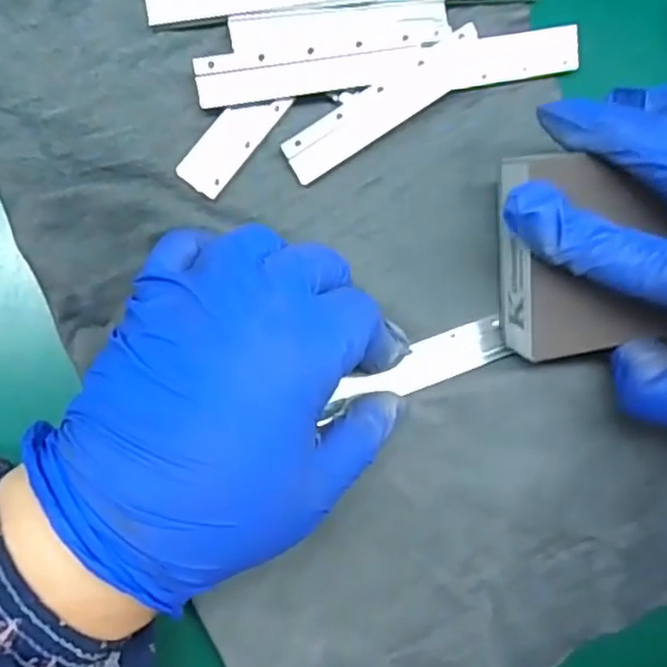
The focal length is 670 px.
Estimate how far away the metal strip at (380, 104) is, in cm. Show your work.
Edge pixels: (288, 162), (478, 37)
Physical span ≈ 8.3 cm
Apparent span = √((478 - 288)² + (162 - 37)²) = 227 px
Depth = focal length · physical span / apparent span = 670 · 8.3 / 227 = 24.5 cm
